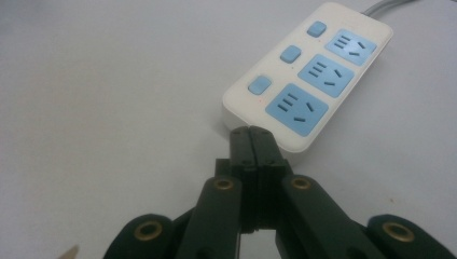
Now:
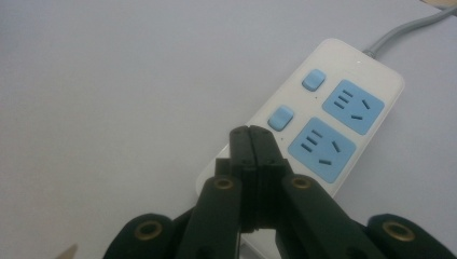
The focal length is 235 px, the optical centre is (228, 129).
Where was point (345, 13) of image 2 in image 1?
out of view
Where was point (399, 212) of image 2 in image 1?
[394, 135]
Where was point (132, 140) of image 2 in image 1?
[161, 81]
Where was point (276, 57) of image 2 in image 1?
[283, 23]
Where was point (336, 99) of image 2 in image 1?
[336, 42]
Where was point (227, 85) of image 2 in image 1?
[242, 42]
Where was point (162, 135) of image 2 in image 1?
[187, 77]
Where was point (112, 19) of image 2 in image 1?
out of view
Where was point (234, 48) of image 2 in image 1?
[247, 15]
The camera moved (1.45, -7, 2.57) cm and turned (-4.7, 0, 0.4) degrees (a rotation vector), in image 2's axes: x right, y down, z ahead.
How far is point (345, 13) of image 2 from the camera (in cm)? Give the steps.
In image 1: out of view, so can't triangulate
Depth by eye ≈ 24.6 cm
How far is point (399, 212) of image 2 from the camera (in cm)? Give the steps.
In image 1: (394, 135)
Lens distortion: small
Without the rotation = (394, 135) rotated by (4.7, 0, -0.4) degrees = (394, 115)
Disparity in y = 115 - 212 = -97 px
Pixels from centre = 115 - 129 = -14 px
Depth = (focal length · move down - pixels from centre · move ahead) / disparity = (235 · (-7) - (-14) · 2.57) / (-97) = (-1645 - (-35.98)) / (-97) = -1609.02 / (-97) = 16.6 cm
